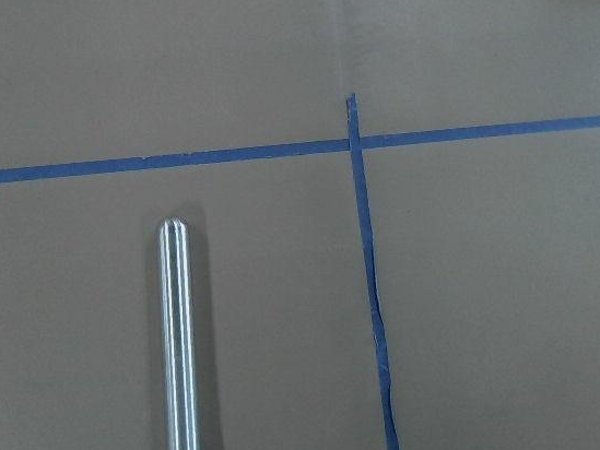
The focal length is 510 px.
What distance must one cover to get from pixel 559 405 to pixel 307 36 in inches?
14.55

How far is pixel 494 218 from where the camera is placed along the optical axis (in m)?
0.431

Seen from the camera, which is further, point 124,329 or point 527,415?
point 527,415

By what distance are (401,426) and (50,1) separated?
1.397 feet

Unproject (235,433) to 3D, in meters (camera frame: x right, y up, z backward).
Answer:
(-0.049, -0.157, -0.384)

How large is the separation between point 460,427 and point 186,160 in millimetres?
305

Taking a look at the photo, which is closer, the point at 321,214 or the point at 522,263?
the point at 321,214

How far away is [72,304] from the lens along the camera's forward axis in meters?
0.368

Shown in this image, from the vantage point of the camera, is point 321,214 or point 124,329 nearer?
point 124,329

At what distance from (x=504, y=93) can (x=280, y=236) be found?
22.9cm

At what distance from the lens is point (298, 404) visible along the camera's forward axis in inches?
15.50

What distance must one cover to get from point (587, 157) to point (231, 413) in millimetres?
369

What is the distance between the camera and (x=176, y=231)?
0.370 m

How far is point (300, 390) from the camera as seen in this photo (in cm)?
39.4

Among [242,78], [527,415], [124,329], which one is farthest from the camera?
[527,415]

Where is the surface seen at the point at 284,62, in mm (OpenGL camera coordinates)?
(-12, 130, -406)

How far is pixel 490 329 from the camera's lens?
1.392 feet

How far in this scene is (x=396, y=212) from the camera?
1.365 feet

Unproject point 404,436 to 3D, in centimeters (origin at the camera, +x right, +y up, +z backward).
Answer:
(8.3, -16.7, -40.7)

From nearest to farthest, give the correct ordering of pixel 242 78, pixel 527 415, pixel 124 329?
pixel 124 329, pixel 242 78, pixel 527 415

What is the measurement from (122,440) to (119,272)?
12.3 centimetres

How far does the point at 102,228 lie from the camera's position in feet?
1.230

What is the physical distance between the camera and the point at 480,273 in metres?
0.426
